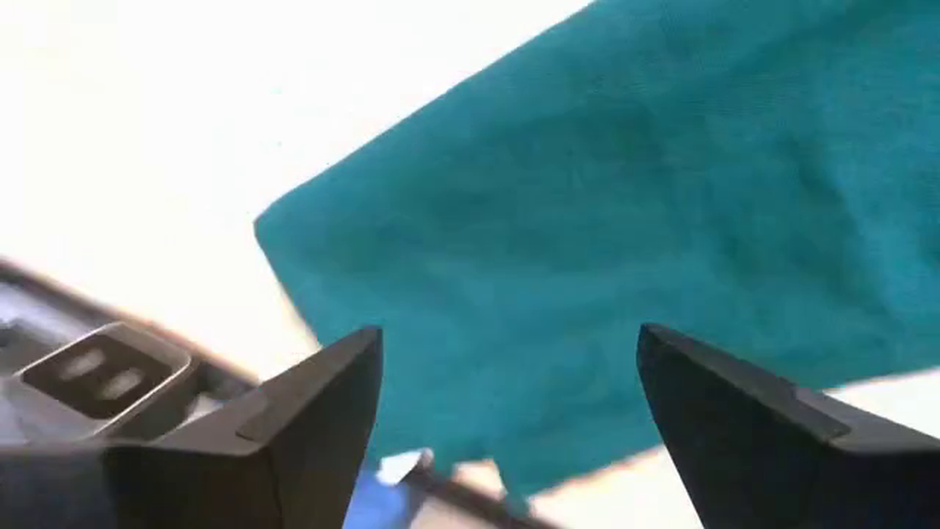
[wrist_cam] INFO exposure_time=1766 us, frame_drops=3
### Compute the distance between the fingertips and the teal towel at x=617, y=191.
The straight-line distance between the gripper tips and the teal towel at x=617, y=191 is 6.0 cm.

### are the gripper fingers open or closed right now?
Open

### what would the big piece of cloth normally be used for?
Wiping or drying things

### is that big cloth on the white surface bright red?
No, it's teal

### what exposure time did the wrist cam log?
1766 us

